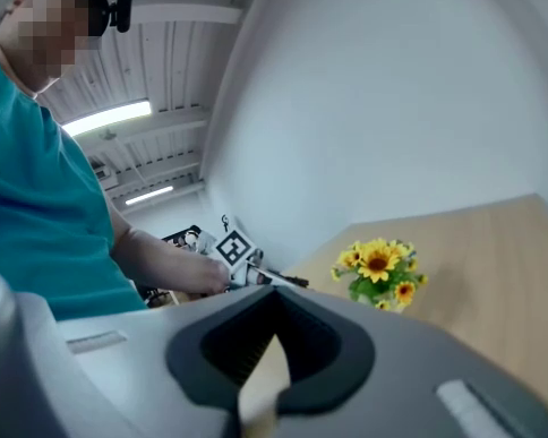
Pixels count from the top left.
Tell me the distance from the camera to the point at (x=147, y=148). 2.75 metres.
Quick one: the point at (x=391, y=114) or the point at (x=288, y=256), which is farther out from the camera? The point at (x=288, y=256).
Give me the depth of the point at (x=362, y=259). 0.31 metres.
Range to the point at (x=388, y=68)? 0.53 metres.
Give me the depth of the point at (x=258, y=206). 2.23 metres.
How far does the camera sit from the point at (x=144, y=166)? 3.24 metres.
